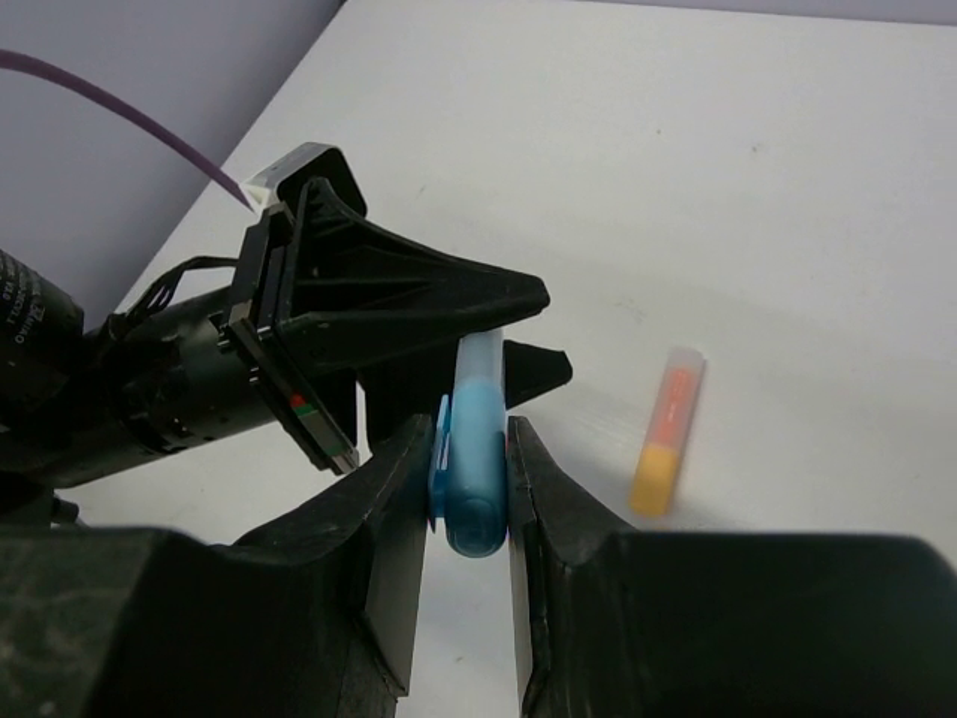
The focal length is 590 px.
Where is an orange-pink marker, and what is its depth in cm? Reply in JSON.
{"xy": [655, 474], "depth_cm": 37.3}
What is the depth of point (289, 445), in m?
0.50
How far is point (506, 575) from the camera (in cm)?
39.5
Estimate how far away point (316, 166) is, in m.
0.27
